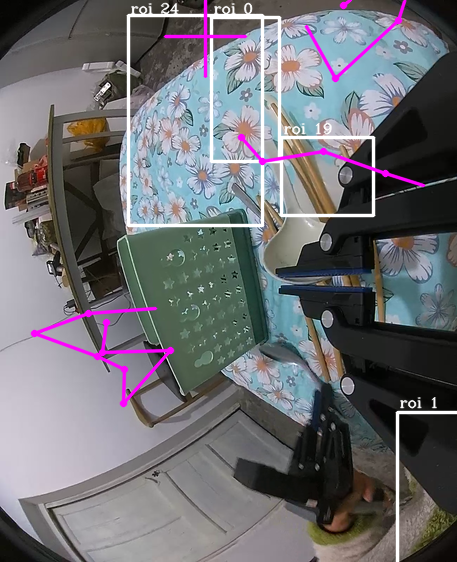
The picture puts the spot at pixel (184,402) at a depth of 117.8 centimetres.
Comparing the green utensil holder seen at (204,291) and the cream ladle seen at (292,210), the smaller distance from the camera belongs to the cream ladle.
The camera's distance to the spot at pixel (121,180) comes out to 44.9 centimetres.
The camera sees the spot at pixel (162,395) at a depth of 133.2 centimetres.
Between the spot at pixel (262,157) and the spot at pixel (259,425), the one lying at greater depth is the spot at pixel (259,425).
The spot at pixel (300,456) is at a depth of 19.0 centimetres.
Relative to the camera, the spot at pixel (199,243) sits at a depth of 22.1 centimetres.
